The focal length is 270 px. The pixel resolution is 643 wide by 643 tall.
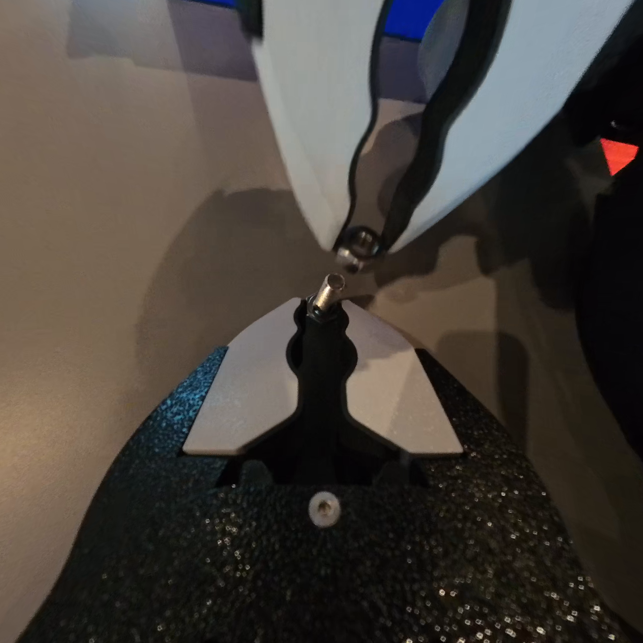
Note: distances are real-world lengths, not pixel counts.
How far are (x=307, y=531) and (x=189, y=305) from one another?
0.120m

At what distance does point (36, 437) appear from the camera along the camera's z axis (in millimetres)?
111

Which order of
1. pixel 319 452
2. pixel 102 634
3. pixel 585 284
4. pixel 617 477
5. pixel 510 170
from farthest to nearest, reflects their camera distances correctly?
pixel 510 170
pixel 585 284
pixel 617 477
pixel 319 452
pixel 102 634

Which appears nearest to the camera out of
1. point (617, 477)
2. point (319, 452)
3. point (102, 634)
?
point (102, 634)

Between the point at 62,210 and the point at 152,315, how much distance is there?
7.3cm

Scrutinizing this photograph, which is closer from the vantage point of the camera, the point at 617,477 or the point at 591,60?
the point at 591,60

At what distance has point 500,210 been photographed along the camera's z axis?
197 mm

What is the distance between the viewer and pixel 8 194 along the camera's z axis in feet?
0.443

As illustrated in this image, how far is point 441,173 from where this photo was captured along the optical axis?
2.84 inches

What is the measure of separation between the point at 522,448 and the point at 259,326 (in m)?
0.159

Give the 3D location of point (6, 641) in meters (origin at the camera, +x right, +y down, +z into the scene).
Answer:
(-0.110, 0.112, 0.094)

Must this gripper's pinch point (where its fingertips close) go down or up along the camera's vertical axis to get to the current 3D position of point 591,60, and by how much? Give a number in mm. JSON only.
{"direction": "up", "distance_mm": 45}

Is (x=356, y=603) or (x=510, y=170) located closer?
(x=356, y=603)

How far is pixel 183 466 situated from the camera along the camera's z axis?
6.0 cm

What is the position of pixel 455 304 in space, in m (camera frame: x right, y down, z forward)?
(0.084, -0.011, 0.168)

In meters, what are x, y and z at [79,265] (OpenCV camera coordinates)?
(-0.119, -0.027, 0.132)

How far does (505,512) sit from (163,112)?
241 mm

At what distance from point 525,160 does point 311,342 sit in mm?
233

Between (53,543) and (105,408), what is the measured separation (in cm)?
5.0

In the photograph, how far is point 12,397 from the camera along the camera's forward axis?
4.46 inches

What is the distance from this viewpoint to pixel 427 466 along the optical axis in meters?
0.060

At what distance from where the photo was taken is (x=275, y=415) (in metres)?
0.071

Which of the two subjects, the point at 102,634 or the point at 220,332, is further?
the point at 220,332

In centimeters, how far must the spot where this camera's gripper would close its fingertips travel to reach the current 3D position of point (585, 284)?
19.1

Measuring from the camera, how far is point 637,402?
0.529 ft

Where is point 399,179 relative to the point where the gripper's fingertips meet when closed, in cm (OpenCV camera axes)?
(5.4, -9.0, 4.3)

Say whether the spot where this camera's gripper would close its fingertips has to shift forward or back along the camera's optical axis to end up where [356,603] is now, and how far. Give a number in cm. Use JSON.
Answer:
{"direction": "back", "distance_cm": 10.4}
